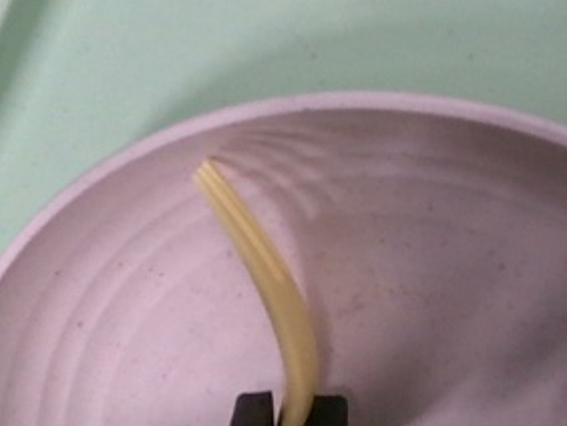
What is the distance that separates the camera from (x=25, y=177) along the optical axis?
0.615 feet

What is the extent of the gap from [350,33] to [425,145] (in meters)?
0.031

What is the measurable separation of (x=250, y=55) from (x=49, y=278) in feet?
0.200

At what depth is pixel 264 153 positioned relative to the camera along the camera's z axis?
146mm

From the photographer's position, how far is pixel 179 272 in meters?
0.161

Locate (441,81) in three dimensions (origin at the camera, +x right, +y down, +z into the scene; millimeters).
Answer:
(31, -26, 150)

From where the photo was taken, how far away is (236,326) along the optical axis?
163 millimetres

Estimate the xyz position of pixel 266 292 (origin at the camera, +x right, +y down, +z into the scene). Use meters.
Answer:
(-0.003, 0.015, 0.155)

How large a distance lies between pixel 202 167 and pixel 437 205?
0.045m

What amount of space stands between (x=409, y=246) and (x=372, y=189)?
0.013m

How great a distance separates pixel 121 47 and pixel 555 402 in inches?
4.56

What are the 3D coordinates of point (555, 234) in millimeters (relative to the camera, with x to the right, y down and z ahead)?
(49, 4, 138)

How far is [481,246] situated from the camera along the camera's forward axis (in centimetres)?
14.4

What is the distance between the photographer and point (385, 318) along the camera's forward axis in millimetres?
155

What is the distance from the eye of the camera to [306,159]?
0.477ft

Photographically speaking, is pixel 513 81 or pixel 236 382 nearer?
pixel 513 81

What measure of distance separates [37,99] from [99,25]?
24 millimetres

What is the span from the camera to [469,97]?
0.149m

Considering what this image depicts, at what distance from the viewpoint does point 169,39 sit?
0.546 feet
